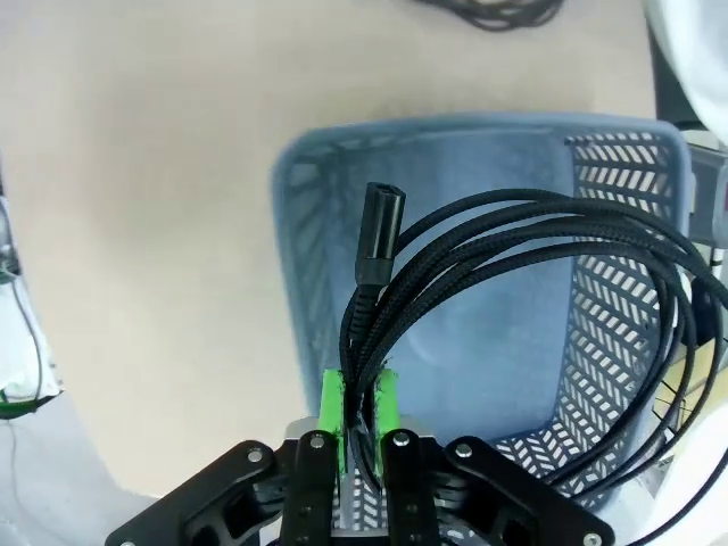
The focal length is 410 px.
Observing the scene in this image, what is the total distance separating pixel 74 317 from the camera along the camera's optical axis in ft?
1.04

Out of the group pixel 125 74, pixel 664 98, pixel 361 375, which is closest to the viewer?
pixel 361 375

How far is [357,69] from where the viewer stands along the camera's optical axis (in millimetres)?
265

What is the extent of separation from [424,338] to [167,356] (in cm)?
22.5

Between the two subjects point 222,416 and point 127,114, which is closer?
point 127,114

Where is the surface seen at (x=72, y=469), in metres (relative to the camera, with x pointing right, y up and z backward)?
(-1.450, -0.925, -1.526)

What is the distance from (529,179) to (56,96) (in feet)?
1.30

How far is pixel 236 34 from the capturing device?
0.25m

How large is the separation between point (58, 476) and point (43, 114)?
85.74 inches

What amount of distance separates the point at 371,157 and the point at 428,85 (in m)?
0.07

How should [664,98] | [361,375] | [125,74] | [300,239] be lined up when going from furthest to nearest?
1. [664,98]
2. [125,74]
3. [300,239]
4. [361,375]

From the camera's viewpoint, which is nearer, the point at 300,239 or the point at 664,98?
the point at 300,239

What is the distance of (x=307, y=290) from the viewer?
20.5cm

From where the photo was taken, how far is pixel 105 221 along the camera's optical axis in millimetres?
290

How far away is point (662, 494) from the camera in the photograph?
0.50 metres

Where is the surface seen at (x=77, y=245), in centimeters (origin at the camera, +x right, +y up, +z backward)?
(-24.7, 3.3, -29.4)

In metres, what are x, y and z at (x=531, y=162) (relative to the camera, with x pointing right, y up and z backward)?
(0.129, 0.093, -0.288)

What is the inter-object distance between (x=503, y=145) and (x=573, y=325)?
0.17m

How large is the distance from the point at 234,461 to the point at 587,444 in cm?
31.9

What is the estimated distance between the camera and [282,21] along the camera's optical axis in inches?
9.81

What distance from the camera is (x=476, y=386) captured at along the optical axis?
0.35 m

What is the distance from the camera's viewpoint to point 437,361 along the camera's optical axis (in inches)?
13.47

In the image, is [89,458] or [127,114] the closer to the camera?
[127,114]
